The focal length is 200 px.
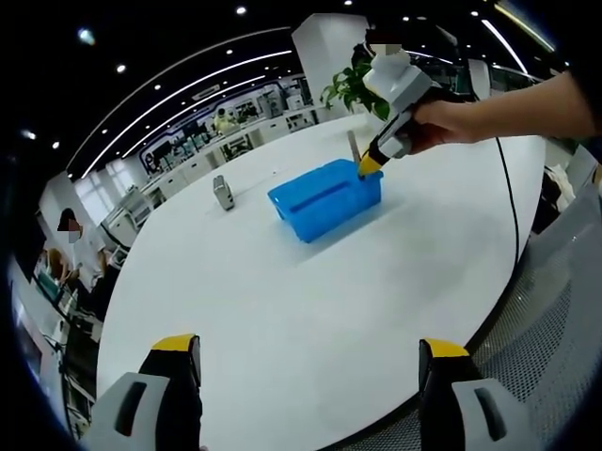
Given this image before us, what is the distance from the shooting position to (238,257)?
12.41 inches

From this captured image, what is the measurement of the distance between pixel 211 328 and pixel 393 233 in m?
0.283

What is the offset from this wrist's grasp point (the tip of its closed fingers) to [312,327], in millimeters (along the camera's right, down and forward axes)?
(-4, 30, 81)

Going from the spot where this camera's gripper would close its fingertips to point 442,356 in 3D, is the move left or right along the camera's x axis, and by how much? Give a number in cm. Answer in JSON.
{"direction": "right", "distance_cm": 6.0}

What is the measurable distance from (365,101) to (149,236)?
92.9cm

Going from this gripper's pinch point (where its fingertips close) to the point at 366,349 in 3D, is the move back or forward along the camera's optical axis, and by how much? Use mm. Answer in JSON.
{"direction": "forward", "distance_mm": 49}

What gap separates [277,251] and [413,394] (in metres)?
0.259

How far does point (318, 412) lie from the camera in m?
0.129

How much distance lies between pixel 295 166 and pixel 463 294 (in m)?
0.523

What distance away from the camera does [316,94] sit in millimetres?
2743

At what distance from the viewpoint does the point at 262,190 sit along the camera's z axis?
1.604 feet

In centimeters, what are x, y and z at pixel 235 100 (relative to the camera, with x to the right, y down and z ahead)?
(-206.0, -381.5, 393.8)

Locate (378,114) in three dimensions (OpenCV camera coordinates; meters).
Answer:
(0.221, -0.438, 0.540)

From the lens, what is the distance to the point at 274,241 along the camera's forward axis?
0.321 m

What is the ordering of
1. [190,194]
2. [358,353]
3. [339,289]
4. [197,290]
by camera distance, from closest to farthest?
[358,353] < [339,289] < [197,290] < [190,194]

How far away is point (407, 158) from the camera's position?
16.70 inches

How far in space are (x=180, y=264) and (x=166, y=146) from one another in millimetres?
5571

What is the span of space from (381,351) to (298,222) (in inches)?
7.36

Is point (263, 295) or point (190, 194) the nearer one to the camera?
point (263, 295)

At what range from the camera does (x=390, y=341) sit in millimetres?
162

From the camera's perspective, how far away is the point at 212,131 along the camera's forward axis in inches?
161.38

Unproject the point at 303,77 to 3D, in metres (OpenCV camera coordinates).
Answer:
(-0.278, -4.643, 4.084)

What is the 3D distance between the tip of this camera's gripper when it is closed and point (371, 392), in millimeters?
87

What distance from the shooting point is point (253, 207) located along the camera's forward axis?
43.3 cm

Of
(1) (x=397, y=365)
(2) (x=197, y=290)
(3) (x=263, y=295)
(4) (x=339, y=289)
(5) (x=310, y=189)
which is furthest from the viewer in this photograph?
(5) (x=310, y=189)

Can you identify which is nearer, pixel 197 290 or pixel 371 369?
pixel 371 369

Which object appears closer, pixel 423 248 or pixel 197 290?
pixel 423 248
